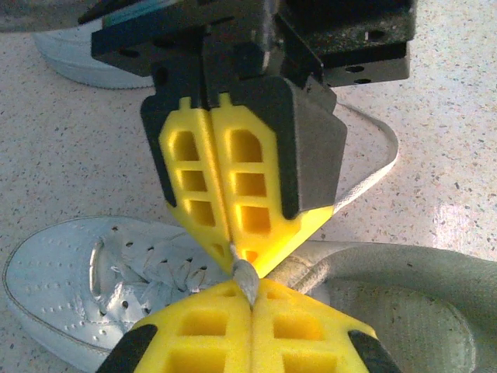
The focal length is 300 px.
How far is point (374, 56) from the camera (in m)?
0.10
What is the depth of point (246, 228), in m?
0.10
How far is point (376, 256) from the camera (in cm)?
12.8
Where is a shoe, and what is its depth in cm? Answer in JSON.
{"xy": [85, 277], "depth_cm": 15.4}
